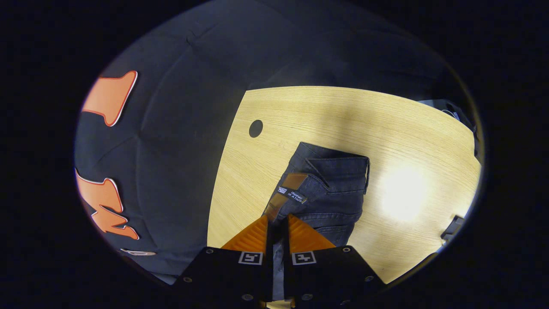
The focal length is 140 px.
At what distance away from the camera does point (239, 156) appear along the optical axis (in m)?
0.409

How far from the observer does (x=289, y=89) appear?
1.102 feet

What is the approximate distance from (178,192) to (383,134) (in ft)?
1.906

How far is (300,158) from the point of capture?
0.914 ft

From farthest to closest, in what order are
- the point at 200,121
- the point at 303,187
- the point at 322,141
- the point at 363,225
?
the point at 200,121, the point at 322,141, the point at 363,225, the point at 303,187

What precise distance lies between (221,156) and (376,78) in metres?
0.837

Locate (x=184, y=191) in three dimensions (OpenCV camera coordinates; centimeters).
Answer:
(-31.5, 13.2, 38.8)

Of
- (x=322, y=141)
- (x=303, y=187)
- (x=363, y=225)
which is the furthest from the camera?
(x=322, y=141)

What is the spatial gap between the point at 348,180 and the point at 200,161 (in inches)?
16.79

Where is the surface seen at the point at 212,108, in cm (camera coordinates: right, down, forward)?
(-19.5, -17.5, 37.4)

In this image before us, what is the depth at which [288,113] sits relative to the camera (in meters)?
0.325

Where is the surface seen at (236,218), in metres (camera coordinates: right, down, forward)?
(-0.122, 0.216, 0.382)

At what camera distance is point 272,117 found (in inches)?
13.89

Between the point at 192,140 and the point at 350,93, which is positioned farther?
the point at 192,140

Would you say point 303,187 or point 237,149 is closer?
point 303,187

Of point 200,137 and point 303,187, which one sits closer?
point 303,187

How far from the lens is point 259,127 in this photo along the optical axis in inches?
14.78

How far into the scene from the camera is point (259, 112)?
39.0cm

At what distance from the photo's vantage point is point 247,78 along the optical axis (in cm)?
41.5

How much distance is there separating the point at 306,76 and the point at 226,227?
2.489ft

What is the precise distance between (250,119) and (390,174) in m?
0.399

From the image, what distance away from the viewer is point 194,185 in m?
0.417

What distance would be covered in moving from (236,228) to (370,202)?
1.250 ft
